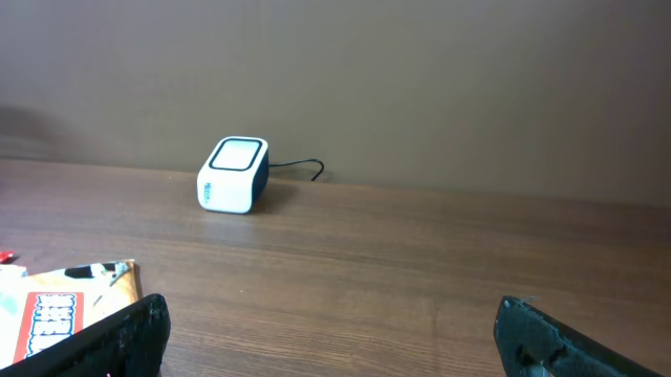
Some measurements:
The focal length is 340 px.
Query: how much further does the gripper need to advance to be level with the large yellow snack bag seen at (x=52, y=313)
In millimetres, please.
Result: approx. 145 mm
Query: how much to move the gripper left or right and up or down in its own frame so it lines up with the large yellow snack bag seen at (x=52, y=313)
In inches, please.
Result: 9.5 in to the left and 5.8 in down
